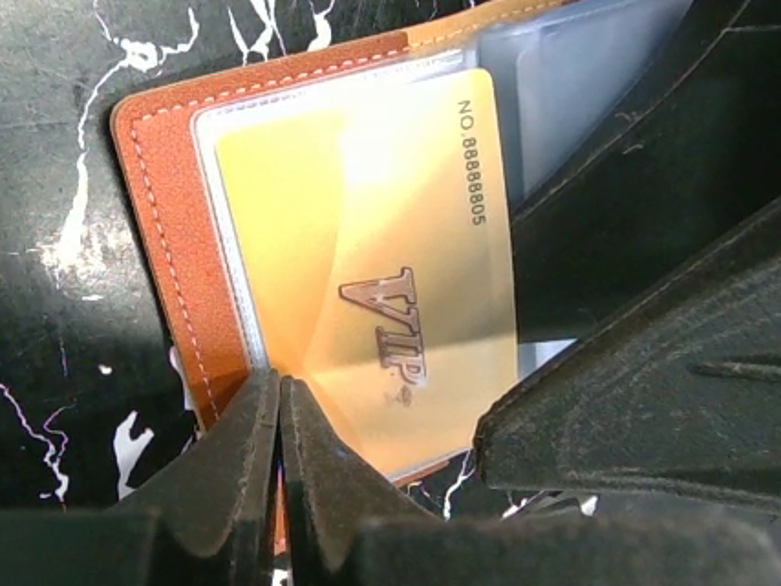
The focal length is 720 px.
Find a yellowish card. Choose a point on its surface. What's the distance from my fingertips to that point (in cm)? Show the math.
Where the fingertips would meet: pixel (277, 394), depth: about 14.9 cm
Yellowish card: pixel (366, 204), depth: about 14.0 cm
Ahead = object depth - fingertip depth = 14.0 - 14.9 = -0.9 cm
Right of the fingertips: about 1.7 cm
Down from the fingertips: about -3.8 cm
Straight-line distance = sqrt(ahead^2 + right^2 + down^2) = sqrt((-0.9)^2 + 1.7^2 + (-3.8)^2) = 4.3 cm
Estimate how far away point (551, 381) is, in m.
0.110
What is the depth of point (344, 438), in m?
0.106
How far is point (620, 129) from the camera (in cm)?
14.1
